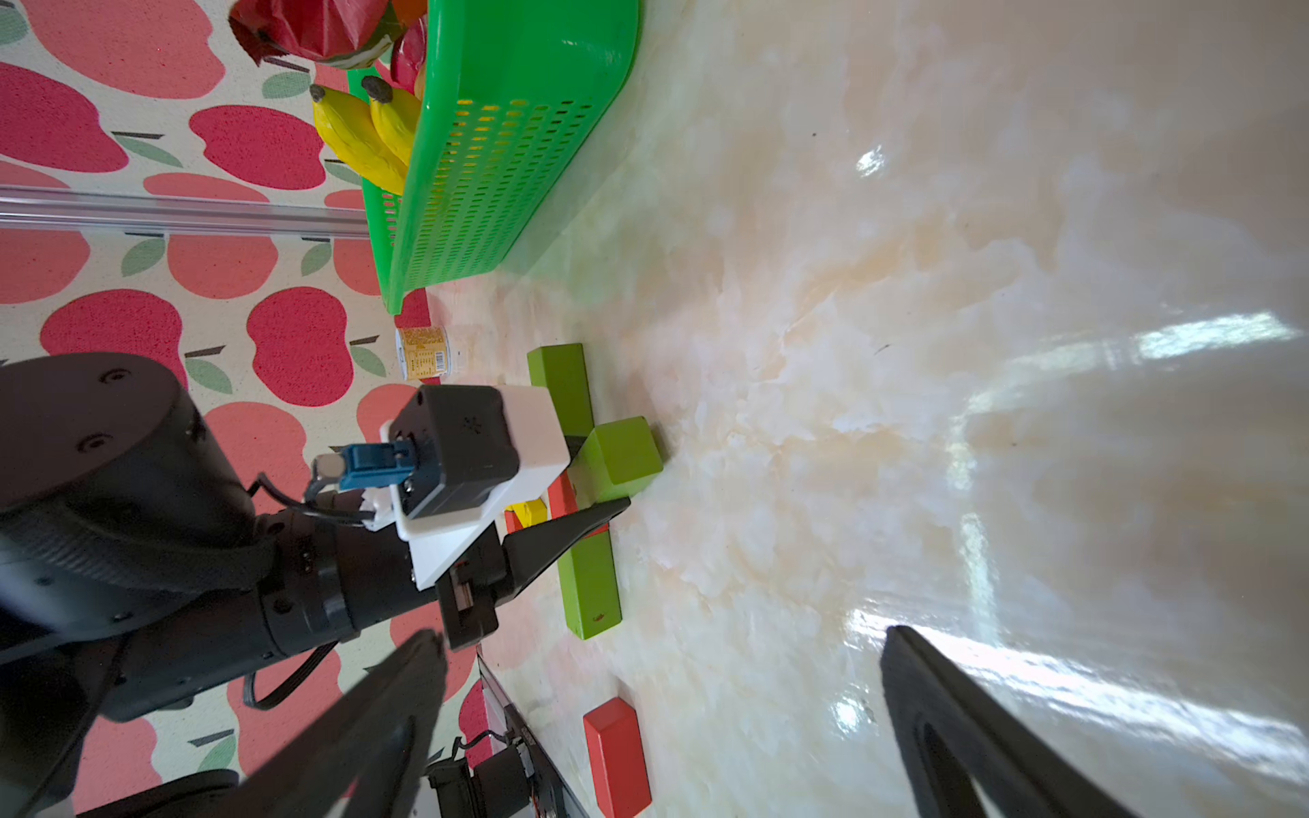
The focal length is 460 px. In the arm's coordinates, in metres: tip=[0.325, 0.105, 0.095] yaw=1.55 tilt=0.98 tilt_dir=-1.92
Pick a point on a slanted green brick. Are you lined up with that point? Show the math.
Slanted green brick: at (615, 467)
Going straight down, the gripper lands at: (892, 533)
Error right in the picture: about -0.117 m
Error up in the picture: about -0.005 m (as if seen from straight overhead; perspective puts the point's pixel above the landing spot)
Picture right, in the arm's axes = (cos(yaw), sin(yaw)) = (cos(1.55), sin(1.55)) = (0.021, 1.000)
Picture up, in the arm's axes = (-sin(yaw), cos(yaw)) = (-1.000, 0.021)
Move = error right * picture right + error up * picture up = -0.117 * (0.021, 1.000) + (-0.005) * (-1.000, 0.021) = (0.003, -0.117) m
Target = tip + move = (0.325, 0.105) + (0.003, -0.117) = (0.328, -0.012) m
Distance to move = sqrt(0.003^2 + (-0.117)^2) = 0.117 m
Lined up (within 0.02 m)? 0.117 >= 0.02, so no
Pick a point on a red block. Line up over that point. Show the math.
Red block: at (615, 751)
Going straight down, the gripper lands at: (892, 533)
Error right in the picture: about -0.158 m
Error up in the picture: about -0.207 m
Picture right, in the arm's axes = (cos(yaw), sin(yaw)) = (cos(1.55), sin(1.55)) = (0.021, 1.000)
Picture up, in the arm's axes = (-sin(yaw), cos(yaw)) = (-1.000, 0.021)
Move = error right * picture right + error up * picture up = -0.158 * (0.021, 1.000) + (-0.207) * (-1.000, 0.021) = (0.204, -0.162) m
Target = tip + move = (0.325, 0.105) + (0.204, -0.162) = (0.529, -0.057) m
Distance to move = sqrt(0.204^2 + (-0.162)^2) = 0.260 m
Lined up to begin with (within 0.02 m)? 0.260 >= 0.02, so no
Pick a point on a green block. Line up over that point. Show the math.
Green block: at (588, 581)
Going straight down, the gripper lands at: (892, 533)
Error right in the picture: about -0.183 m
Error up in the picture: about -0.102 m
Picture right, in the arm's axes = (cos(yaw), sin(yaw)) = (cos(1.55), sin(1.55)) = (0.021, 1.000)
Picture up, in the arm's axes = (-sin(yaw), cos(yaw)) = (-1.000, 0.021)
Move = error right * picture right + error up * picture up = -0.183 * (0.021, 1.000) + (-0.102) * (-1.000, 0.021) = (0.098, -0.185) m
Target = tip + move = (0.325, 0.105) + (0.098, -0.185) = (0.423, -0.080) m
Distance to move = sqrt(0.098^2 + (-0.185)^2) = 0.209 m
Lined up to begin with (within 0.02 m)? 0.209 >= 0.02, so no
